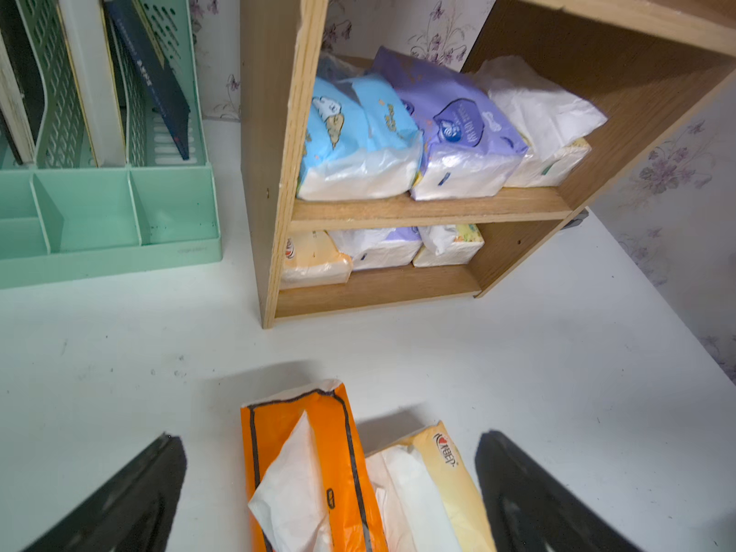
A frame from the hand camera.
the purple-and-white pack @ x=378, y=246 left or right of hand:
right
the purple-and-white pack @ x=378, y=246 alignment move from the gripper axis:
right: 0.06 m, down: 0.05 m
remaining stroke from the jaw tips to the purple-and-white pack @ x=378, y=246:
0.28 m
